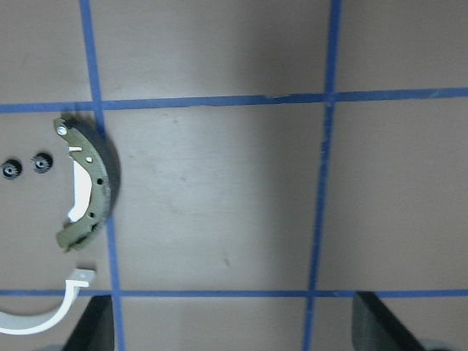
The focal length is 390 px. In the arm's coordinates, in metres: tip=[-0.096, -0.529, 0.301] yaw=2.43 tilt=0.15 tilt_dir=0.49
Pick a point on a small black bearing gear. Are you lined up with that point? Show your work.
Small black bearing gear: pixel (42, 162)
Where the gripper would land: (225, 143)
Offset right in the picture ≈ -0.219 m
Offset up in the picture ≈ -0.019 m
Picture right, in the arm's axes = (cos(yaw), sin(yaw)) = (cos(2.43), sin(2.43)) = (-0.757, 0.653)
Picture up, in the arm's axes = (-sin(yaw), cos(yaw)) = (-0.653, -0.757)
Move = offset right · picture right + offset up · picture up = -0.219 · (-0.757, 0.653) + (-0.019) · (-0.653, -0.757) = (0.178, -0.129) m
Target = tip + move = (-0.096, -0.529) + (0.178, -0.129) = (0.082, -0.658) m
Distance to move = √(0.178² + (-0.129)²) = 0.220 m
Lined up (within 0.02 m)? 0.220 ≥ 0.02, so no
